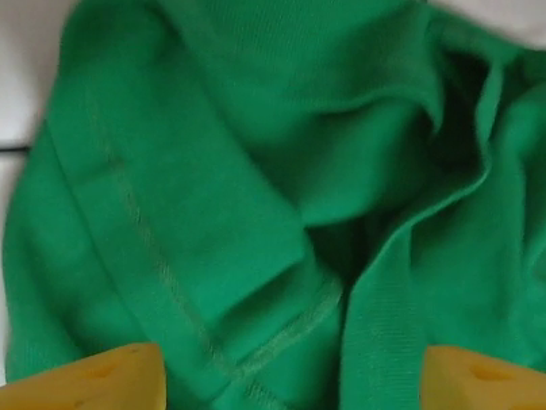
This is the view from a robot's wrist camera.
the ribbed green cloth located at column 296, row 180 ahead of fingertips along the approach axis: 0.10 metres.
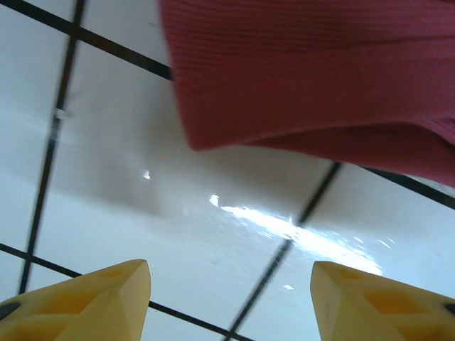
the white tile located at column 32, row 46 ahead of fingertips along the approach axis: 0.03 metres.
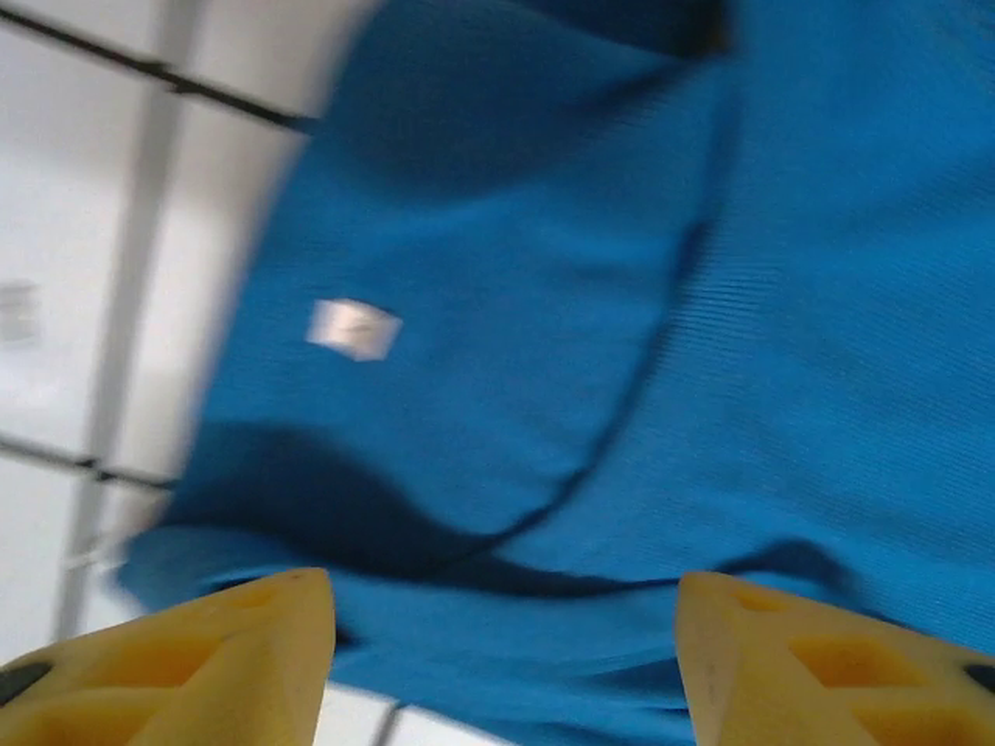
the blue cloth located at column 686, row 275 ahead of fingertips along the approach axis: 0.08 metres.
